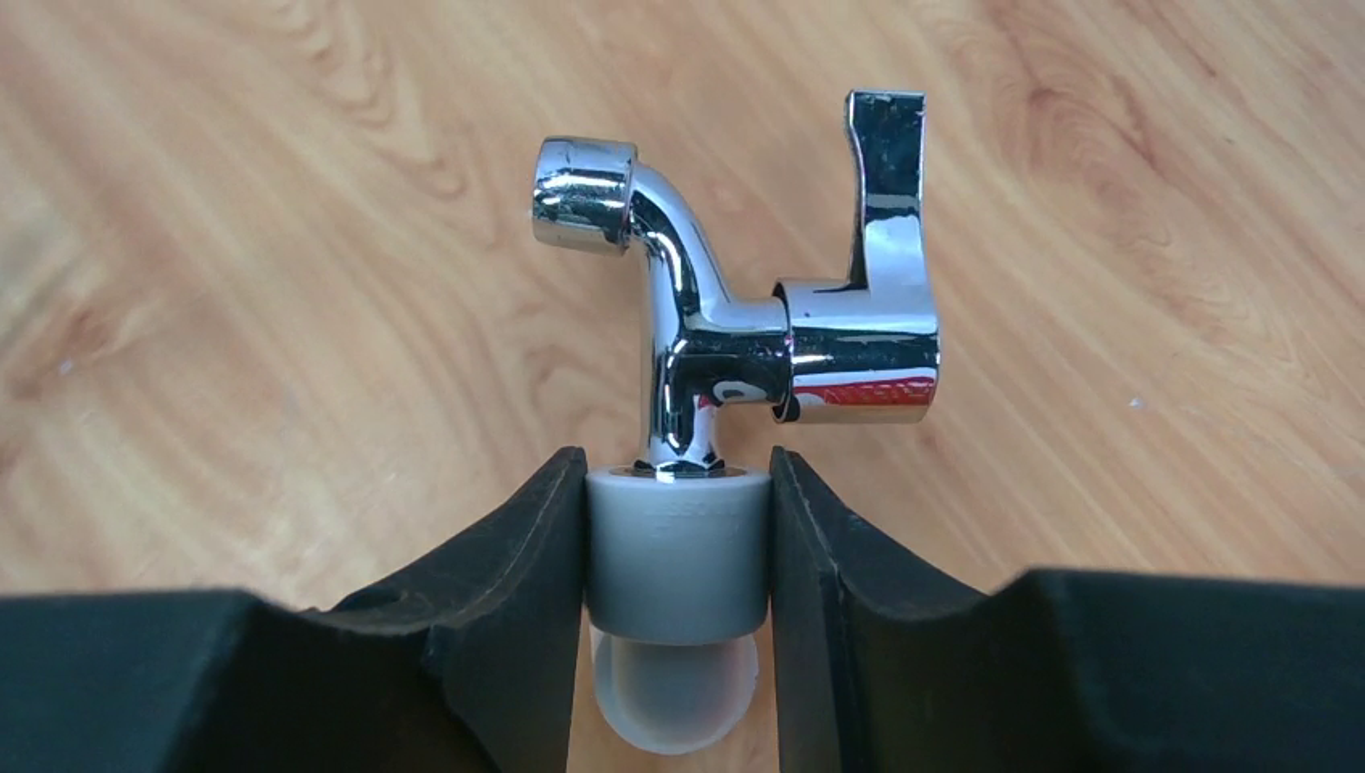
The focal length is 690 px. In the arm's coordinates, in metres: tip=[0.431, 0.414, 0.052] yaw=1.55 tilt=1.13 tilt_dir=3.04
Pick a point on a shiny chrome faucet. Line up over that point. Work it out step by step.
Shiny chrome faucet: at (709, 322)
Where the gripper would land: (648, 465)
Gap right in the image ≈ 0.009 m
Gap up in the image ≈ 0.022 m
Image right, in the arm's axes = (cos(yaw), sin(yaw)) = (cos(1.55), sin(1.55)) = (0.021, 1.000)
Image up, in the arm's axes = (-sin(yaw), cos(yaw)) = (-1.000, 0.021)
Move = gap right × image right + gap up × image up = 0.009 × (0.021, 1.000) + 0.022 × (-1.000, 0.021) = (-0.022, 0.009) m
New position = tip + move = (0.431, 0.414) + (-0.022, 0.009) = (0.409, 0.423) m
Distance to move = √((-0.022)² + 0.009²) = 0.024 m
Lined up already (within 0.02 m)? 0.024 ≥ 0.02, so no
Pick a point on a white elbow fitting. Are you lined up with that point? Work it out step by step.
White elbow fitting: at (676, 556)
Where the gripper would land: (648, 465)
Gap right in the image ≈ 0.002 m
Gap up in the image ≈ -0.019 m
Image right, in the arm's axes = (cos(yaw), sin(yaw)) = (cos(1.55), sin(1.55)) = (0.021, 1.000)
Image up, in the arm's axes = (-sin(yaw), cos(yaw)) = (-1.000, 0.021)
Move = gap right × image right + gap up × image up = 0.002 × (0.021, 1.000) + (-0.019) × (-1.000, 0.021) = (0.019, 0.002) m
New position = tip + move = (0.431, 0.414) + (0.019, 0.002) = (0.450, 0.416) m
Distance to move = √(0.019² + 0.002²) = 0.019 m
Lined up (within 0.02 m)? 0.019 < 0.02, so yes
